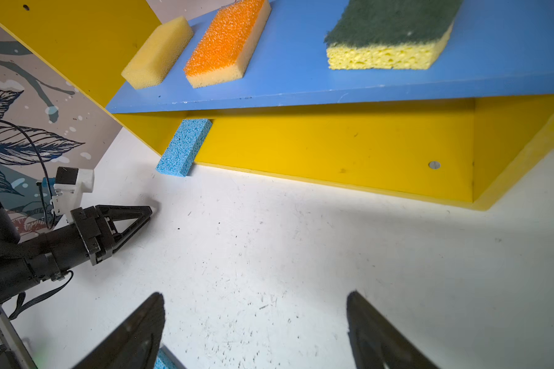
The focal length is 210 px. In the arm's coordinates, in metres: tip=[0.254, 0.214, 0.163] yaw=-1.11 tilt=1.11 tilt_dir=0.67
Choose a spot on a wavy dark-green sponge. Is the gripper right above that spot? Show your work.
Wavy dark-green sponge: at (387, 39)
Spot straight below the gripper: (316, 323)
Error right in the image ≈ 0.091 m
Error up in the image ≈ 0.125 m
Image right, in the arm's axes = (cos(yaw), sin(yaw)) = (cos(-1.11), sin(-1.11)) = (0.445, -0.896)
Image up, in the arm's axes = (-sin(yaw), cos(yaw)) = (0.896, 0.445)
Move = error right * image right + error up * image up = 0.091 * (0.445, -0.896) + 0.125 * (0.896, 0.445) = (0.152, -0.026) m
Goal = tip + move = (0.254, 0.214) + (0.152, -0.026) = (0.406, 0.188) m
Length of the move = sqrt(0.152^2 + (-0.026)^2) = 0.154 m
Lined up (within 0.02 m)? 0.154 >= 0.02, so no
